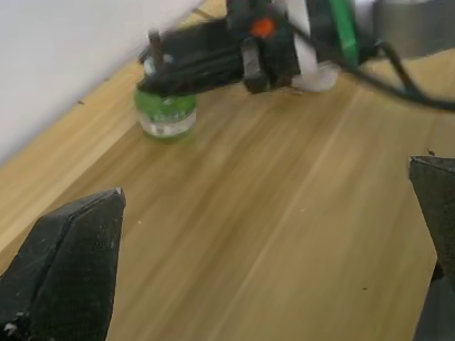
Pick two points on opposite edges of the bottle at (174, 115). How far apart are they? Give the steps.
True size ≈ 4.1 cm
Edge pixels: (138, 112), (195, 118)
Size in pixels = √((195 - 138)² + (118 - 112)²) = 57 px
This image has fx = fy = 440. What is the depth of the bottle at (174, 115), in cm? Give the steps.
Distance = focal length × true size / size in pixels = 440 × 4.1 / 57 = 31.6 cm
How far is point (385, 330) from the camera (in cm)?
24.3
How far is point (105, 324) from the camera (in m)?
0.084
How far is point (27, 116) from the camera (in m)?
0.331
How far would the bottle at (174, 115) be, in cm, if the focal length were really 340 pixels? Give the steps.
Distance = focal length × true size / size in pixels = 340 × 4.1 / 57 = 24.5 cm
